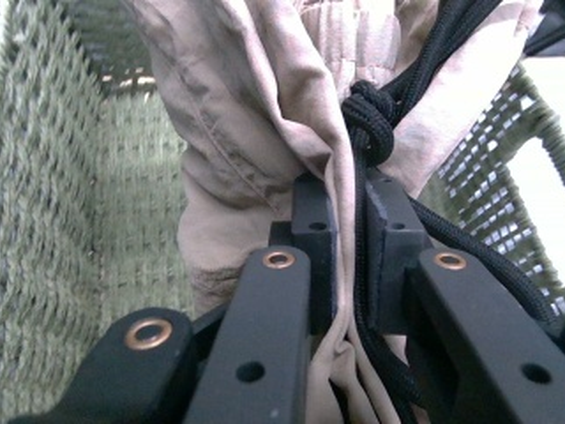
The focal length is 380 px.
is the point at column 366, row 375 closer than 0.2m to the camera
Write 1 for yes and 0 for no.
1

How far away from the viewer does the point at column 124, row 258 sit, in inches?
It's 9.8in away.

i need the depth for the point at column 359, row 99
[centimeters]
The depth is 10.7cm.

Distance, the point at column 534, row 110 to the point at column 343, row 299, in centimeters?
It comes to 17.4cm.

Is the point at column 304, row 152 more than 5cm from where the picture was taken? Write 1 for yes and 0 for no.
1

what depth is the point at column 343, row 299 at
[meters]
0.092m, roughly.

